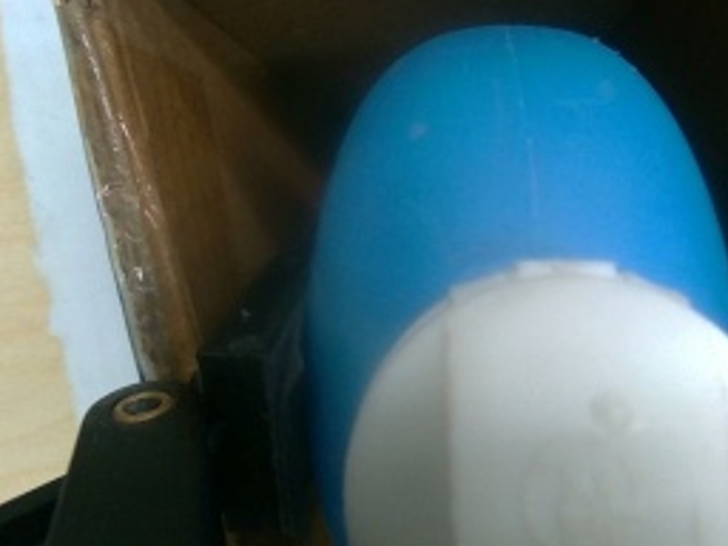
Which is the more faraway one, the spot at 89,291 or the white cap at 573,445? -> The spot at 89,291
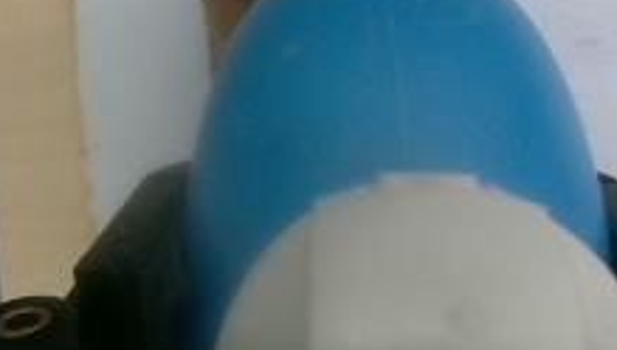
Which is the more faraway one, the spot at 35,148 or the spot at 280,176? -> The spot at 35,148
